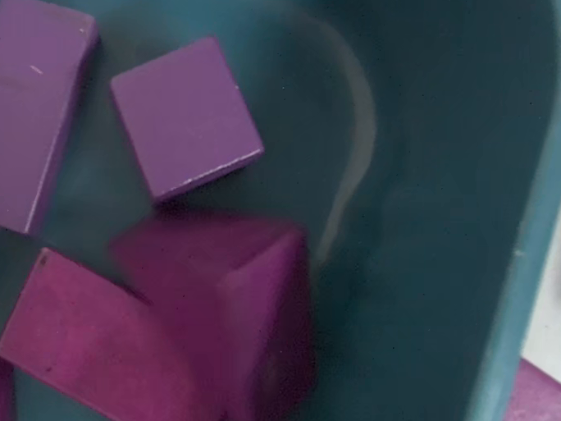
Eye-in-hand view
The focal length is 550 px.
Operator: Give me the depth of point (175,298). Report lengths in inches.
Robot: I'd say 5.1 inches.
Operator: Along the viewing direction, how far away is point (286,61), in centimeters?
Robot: 16.6 centimeters, roughly.
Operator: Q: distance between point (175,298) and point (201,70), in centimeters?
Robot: They're about 5.1 centimeters apart.
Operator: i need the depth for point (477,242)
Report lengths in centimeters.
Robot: That's 11.4 centimeters.
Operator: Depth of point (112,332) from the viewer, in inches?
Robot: Depth: 5.3 inches.
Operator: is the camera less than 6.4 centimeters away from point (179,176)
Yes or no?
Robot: no
